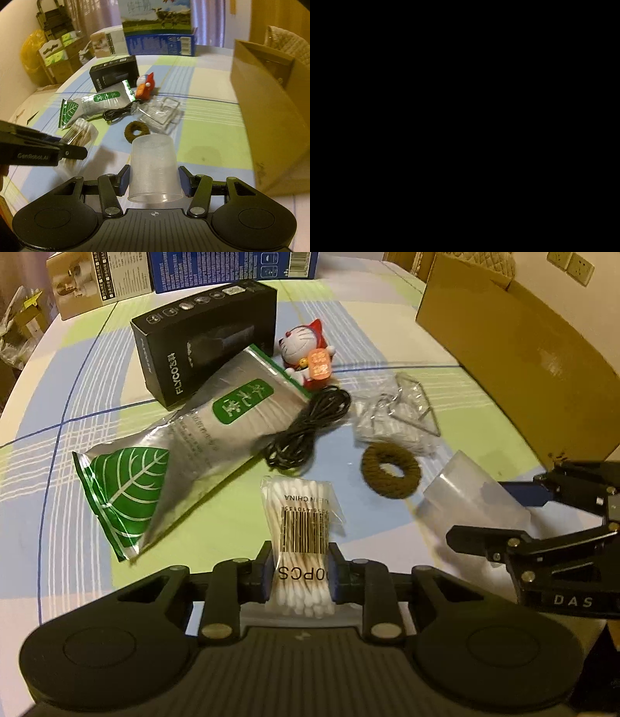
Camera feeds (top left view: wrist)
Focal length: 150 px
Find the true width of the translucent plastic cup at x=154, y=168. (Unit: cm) 4.4
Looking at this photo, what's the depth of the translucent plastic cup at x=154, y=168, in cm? 12.4
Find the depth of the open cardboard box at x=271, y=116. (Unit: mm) 144
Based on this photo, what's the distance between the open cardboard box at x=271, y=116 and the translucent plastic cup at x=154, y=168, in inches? 6.4
